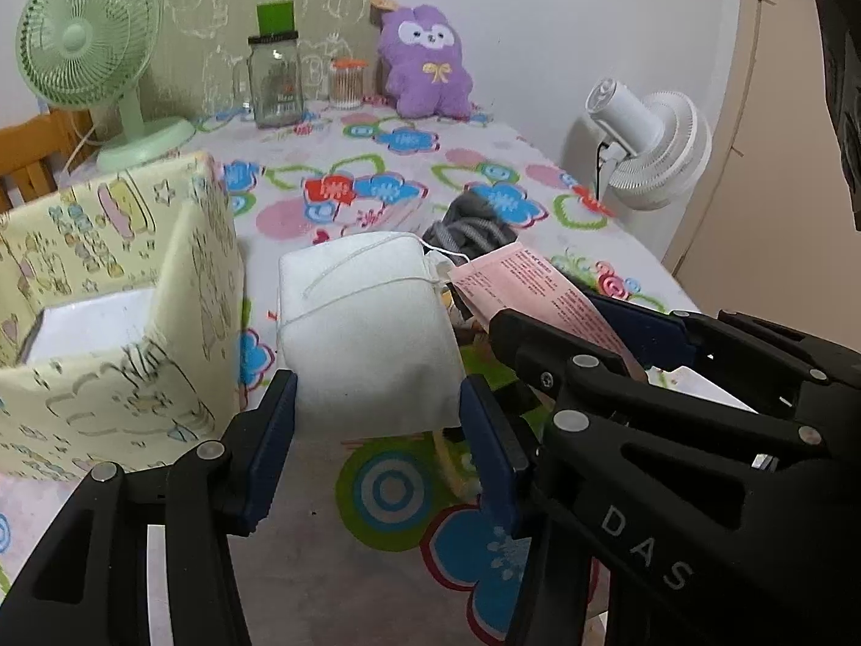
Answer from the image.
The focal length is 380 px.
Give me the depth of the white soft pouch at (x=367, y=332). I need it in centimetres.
approximately 13 centimetres
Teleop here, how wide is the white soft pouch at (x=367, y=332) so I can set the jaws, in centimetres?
approximately 6 centimetres
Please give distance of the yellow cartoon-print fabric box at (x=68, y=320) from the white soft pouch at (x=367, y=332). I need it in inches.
approximately 10 inches
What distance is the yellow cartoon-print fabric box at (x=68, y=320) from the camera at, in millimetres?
approximately 210 millimetres
